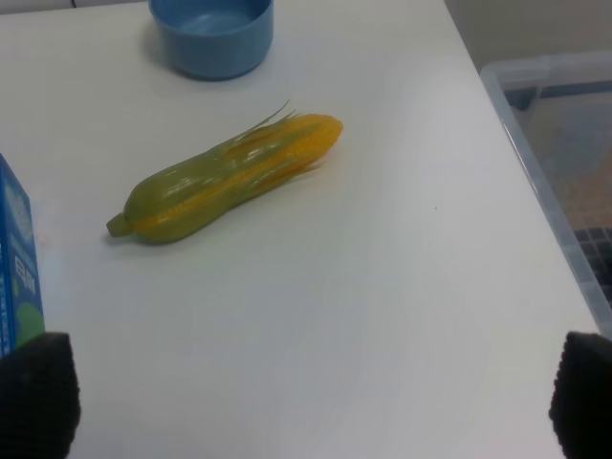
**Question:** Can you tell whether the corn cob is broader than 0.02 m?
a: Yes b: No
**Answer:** a

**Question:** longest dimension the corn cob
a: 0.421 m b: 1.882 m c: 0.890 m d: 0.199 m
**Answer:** d

